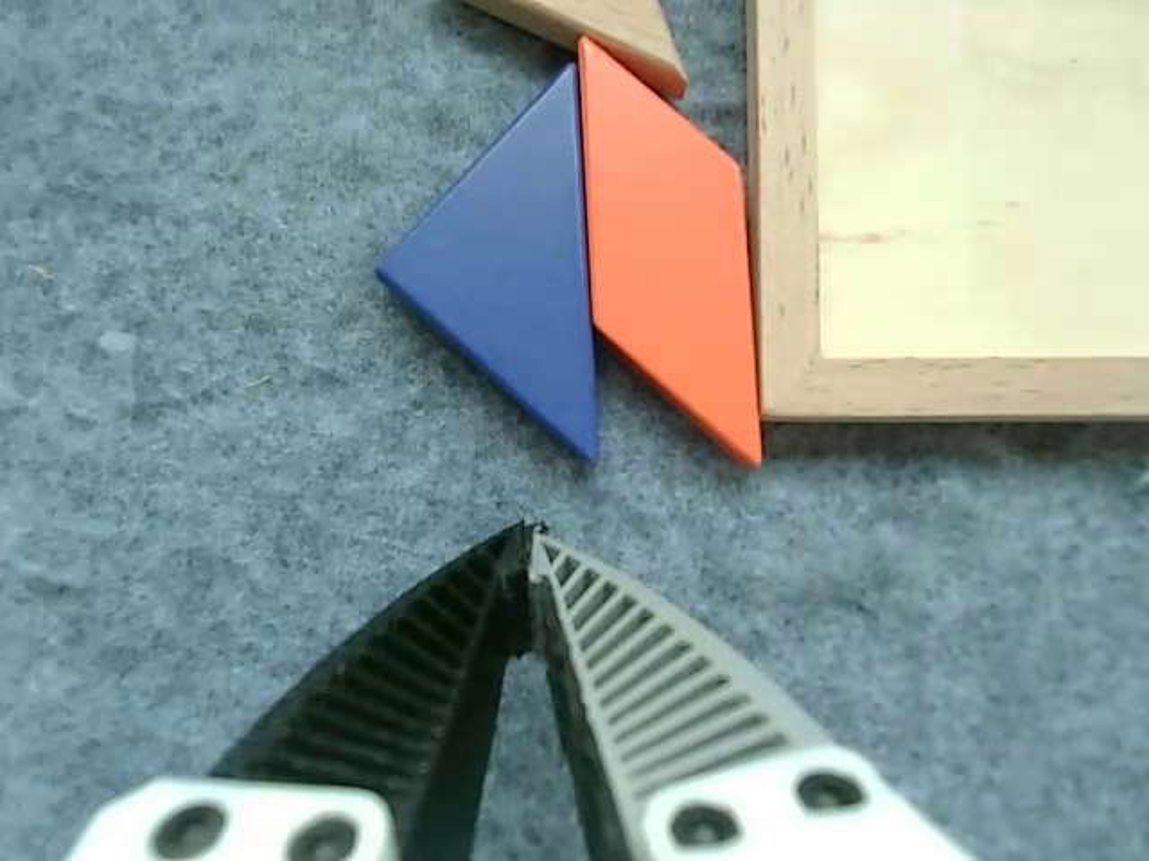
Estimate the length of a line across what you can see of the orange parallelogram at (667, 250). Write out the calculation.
True size ≈ 2.5 cm
Endpoints: (588, 257), (746, 245)
Size in the image = √((746 − 588)² + (257 − 245)²) = 158 px
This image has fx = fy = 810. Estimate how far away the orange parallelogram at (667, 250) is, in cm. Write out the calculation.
Distance = focal length × true size / size in the image = 810 × 2.5 / 158 = 12.8 cm
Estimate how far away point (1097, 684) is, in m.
0.129
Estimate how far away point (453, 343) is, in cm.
12.7
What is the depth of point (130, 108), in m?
0.140
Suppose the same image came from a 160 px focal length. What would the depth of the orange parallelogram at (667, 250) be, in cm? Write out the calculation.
Distance = focal length × true size / size in the image = 160 × 2.5 / 158 = 2.5 cm
